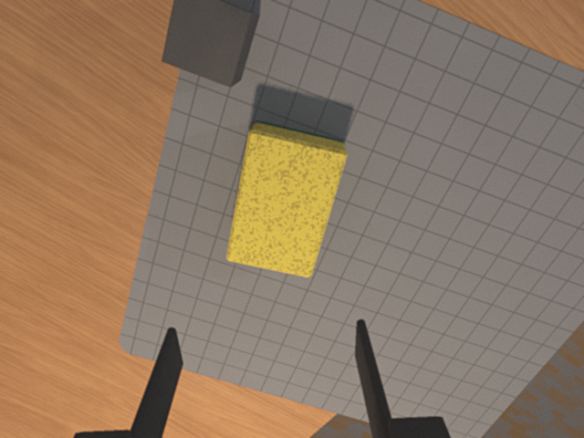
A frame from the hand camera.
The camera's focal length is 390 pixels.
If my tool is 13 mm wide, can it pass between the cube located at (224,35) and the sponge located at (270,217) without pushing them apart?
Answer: yes
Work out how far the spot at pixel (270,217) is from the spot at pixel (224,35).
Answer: 110 mm
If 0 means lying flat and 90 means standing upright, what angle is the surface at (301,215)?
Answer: 0 degrees
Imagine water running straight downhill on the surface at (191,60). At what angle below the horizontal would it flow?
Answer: 0 degrees
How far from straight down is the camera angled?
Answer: 25 degrees
